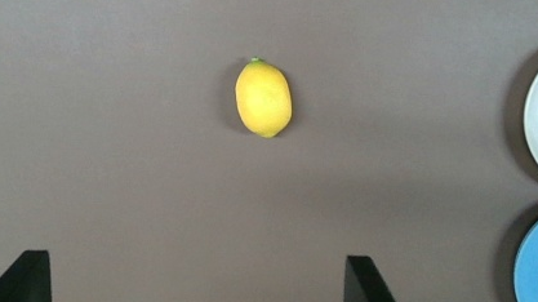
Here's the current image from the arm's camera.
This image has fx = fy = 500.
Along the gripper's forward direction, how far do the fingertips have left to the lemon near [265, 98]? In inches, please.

15.6 inches

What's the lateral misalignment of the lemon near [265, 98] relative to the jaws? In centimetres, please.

right: 4.9 centimetres

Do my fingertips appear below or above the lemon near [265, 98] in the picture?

below

